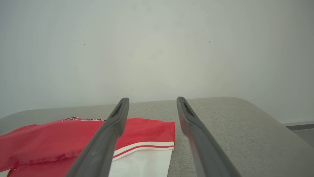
Q: The garment at [49, 140] and the surface at [58, 98]: which of them is farther from the lens?
A: the surface at [58, 98]
Q: Is the gap between the camera and the surface at [110, 32] smaller than 300 millimetres?
A: no
Q: Which one is more in the foreground, the surface at [140, 113] or the surface at [234, 29]?
A: the surface at [140, 113]
